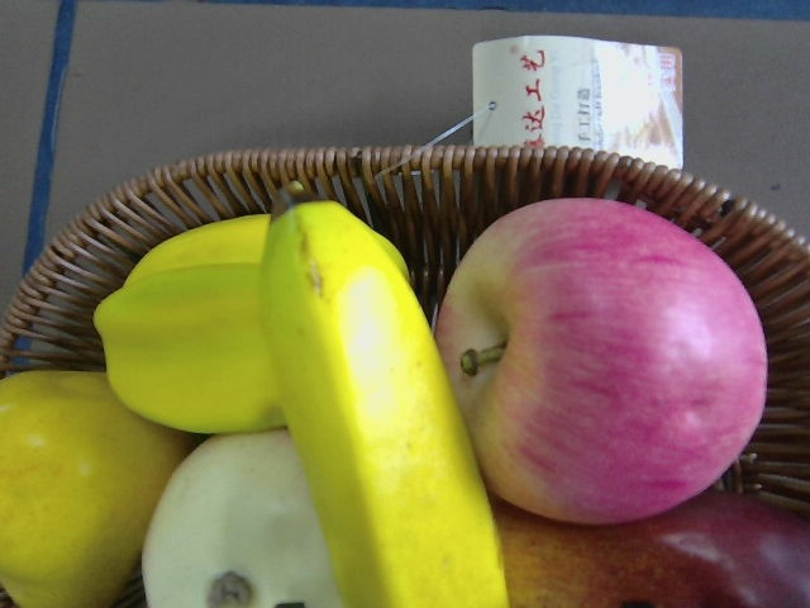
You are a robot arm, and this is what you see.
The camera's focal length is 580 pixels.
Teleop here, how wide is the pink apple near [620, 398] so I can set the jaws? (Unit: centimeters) Around 7.1 centimeters
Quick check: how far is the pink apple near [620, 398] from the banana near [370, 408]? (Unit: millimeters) Around 52 millimeters
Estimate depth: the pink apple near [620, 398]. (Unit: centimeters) Around 12.1 centimeters
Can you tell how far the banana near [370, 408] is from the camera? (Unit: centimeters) Around 12.6 centimeters
